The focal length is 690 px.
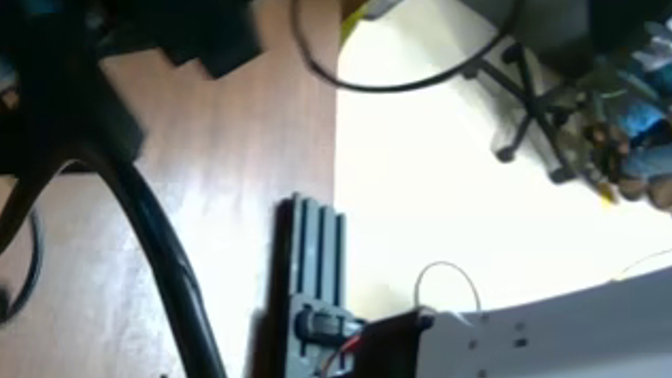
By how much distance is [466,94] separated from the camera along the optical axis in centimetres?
260.2

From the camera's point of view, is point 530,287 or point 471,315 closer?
point 471,315

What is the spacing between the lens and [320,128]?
710mm

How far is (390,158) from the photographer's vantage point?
2.138 metres

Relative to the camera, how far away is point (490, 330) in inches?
15.57

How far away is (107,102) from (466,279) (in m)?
2.092

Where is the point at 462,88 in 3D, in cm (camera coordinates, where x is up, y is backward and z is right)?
(37.0, -260.1, 45.5)

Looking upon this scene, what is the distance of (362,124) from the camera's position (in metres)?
2.121

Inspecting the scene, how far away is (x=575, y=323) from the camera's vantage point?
364mm

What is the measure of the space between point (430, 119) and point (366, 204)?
0.533m

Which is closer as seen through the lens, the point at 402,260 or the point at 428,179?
the point at 402,260

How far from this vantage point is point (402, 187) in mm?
2125

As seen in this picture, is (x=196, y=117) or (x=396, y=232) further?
(x=396, y=232)

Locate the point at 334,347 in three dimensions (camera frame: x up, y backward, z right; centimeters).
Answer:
(-12.9, -56.5, -0.2)

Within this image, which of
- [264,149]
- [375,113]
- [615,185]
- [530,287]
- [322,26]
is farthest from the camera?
[615,185]

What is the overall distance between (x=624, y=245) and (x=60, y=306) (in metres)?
2.802

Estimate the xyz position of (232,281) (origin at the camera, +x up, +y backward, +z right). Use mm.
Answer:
(-76, -560, -85)

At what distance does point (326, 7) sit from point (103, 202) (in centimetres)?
40.8

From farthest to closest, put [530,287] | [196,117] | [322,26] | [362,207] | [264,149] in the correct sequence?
[530,287], [362,207], [322,26], [264,149], [196,117]

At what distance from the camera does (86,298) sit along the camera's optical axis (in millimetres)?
468

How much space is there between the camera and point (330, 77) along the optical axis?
73.9 centimetres

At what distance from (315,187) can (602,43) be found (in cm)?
196.0

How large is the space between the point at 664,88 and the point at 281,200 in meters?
2.122
